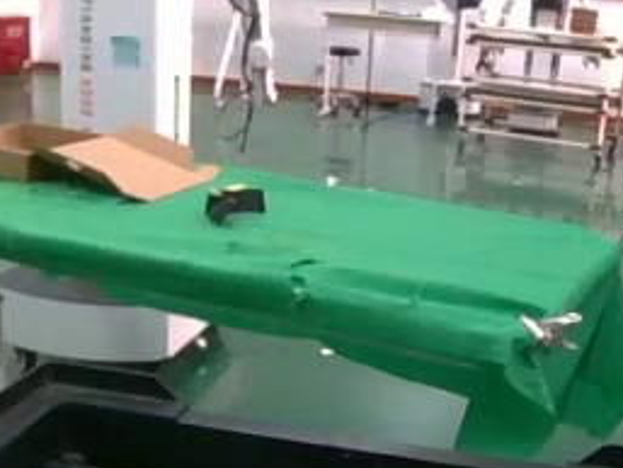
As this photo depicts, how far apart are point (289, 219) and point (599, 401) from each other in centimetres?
54.9

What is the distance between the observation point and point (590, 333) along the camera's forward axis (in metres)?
1.307

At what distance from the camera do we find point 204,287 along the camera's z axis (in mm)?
1183

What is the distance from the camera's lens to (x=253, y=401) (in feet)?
8.019

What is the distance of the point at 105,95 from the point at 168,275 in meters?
1.374

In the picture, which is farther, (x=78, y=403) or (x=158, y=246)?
(x=158, y=246)

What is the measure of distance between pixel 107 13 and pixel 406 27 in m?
4.430

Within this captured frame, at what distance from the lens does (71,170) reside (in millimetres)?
1611

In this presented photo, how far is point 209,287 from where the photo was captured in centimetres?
118.0

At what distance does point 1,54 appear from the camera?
24.116ft

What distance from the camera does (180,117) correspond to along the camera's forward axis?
2.567 m

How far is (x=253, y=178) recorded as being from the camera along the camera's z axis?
5.682 ft

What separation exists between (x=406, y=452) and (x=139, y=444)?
12.9 cm

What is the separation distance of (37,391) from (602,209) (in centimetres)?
457.0

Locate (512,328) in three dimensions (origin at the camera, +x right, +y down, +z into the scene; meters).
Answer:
(0.224, 0.105, 1.039)

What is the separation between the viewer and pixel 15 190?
1533mm

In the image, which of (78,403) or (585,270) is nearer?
(78,403)

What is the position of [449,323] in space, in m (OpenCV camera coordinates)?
(0.155, 0.101, 1.052)

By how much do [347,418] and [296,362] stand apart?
14.10 inches

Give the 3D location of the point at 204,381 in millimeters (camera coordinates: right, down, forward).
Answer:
(-277, 392, 2532)
